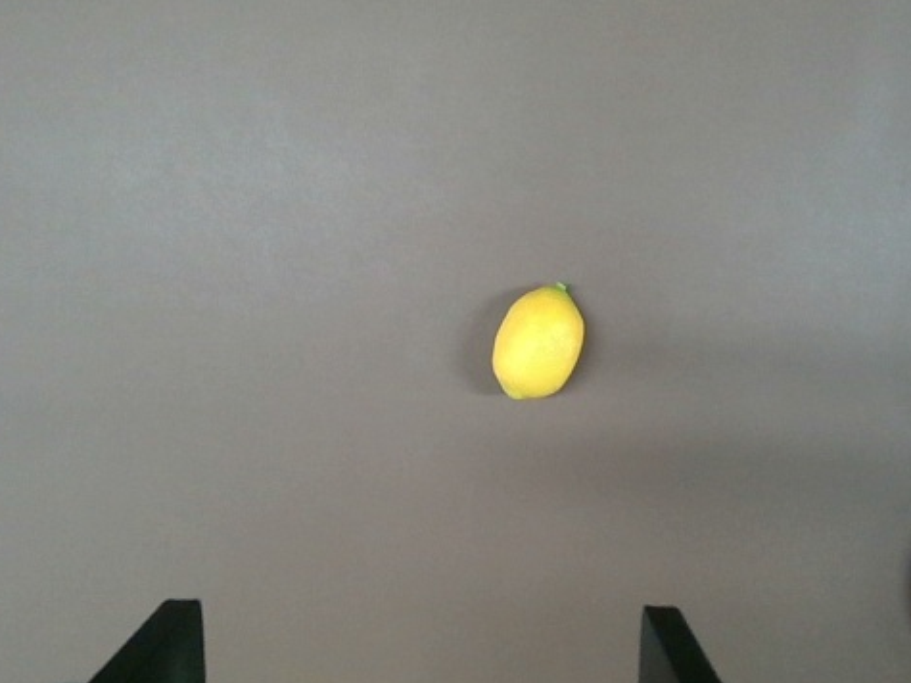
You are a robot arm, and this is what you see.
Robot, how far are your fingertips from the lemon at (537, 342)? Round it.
16 inches
